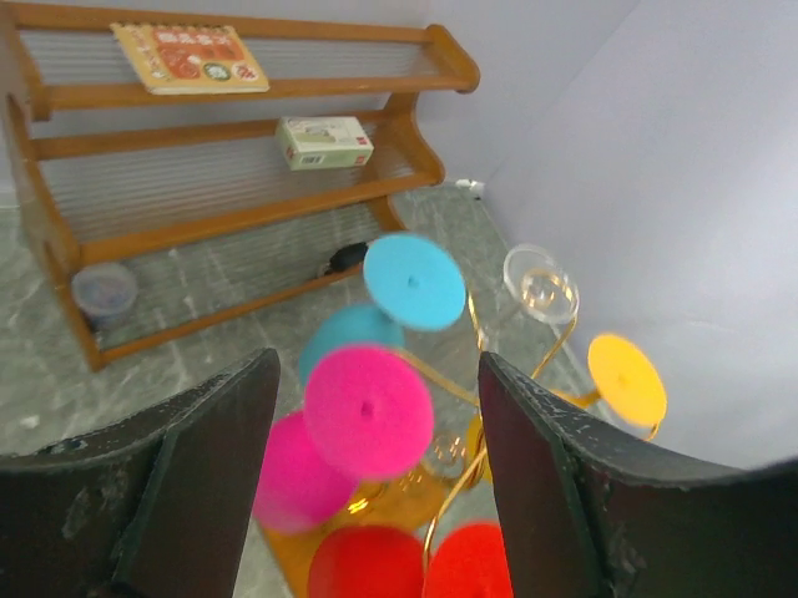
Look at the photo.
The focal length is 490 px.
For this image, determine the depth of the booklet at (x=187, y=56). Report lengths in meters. 0.398 meters.
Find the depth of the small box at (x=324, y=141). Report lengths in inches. 23.5 inches.
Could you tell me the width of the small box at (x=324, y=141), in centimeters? 6.5 centimeters.
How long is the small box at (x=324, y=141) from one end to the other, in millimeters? 117 millimeters.
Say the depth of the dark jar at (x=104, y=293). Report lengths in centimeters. 52.0 centimeters.
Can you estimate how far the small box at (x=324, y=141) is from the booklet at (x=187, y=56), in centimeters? 21.6 centimeters.
